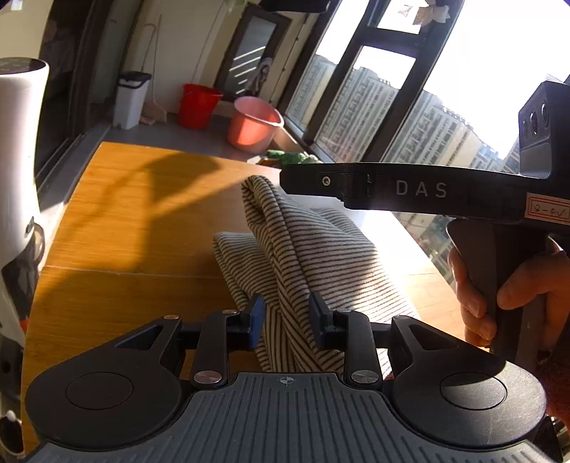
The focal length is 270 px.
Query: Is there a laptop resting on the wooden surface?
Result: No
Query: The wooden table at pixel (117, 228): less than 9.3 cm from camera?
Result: no
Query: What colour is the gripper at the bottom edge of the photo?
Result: Black
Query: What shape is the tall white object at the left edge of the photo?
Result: Roughly cylindrical
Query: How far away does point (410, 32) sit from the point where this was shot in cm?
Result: about 105.9 cm
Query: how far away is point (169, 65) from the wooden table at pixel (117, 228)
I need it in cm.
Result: about 215.1 cm
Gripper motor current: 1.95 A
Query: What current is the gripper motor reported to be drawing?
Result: 1.95 A
